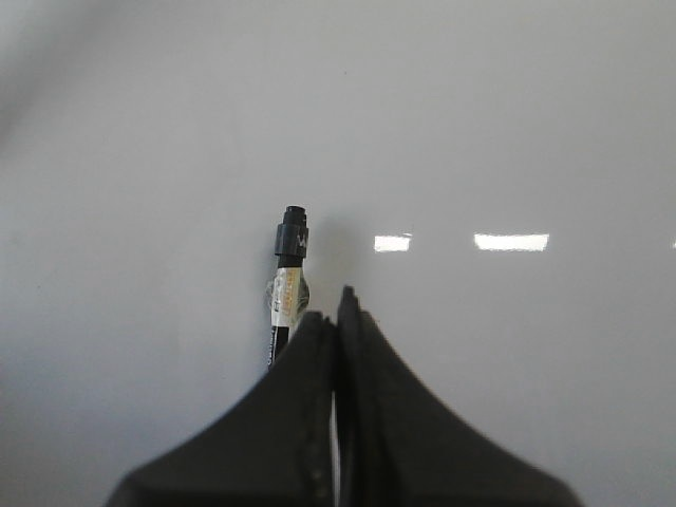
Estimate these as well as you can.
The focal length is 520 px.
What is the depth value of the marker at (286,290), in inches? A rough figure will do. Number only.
13
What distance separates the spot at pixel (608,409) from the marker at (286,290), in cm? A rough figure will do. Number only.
23
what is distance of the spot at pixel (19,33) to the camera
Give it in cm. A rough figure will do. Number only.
38
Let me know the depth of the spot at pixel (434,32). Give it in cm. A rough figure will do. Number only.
38
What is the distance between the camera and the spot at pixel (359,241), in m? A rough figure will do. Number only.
0.37
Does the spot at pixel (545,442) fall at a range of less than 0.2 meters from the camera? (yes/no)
no
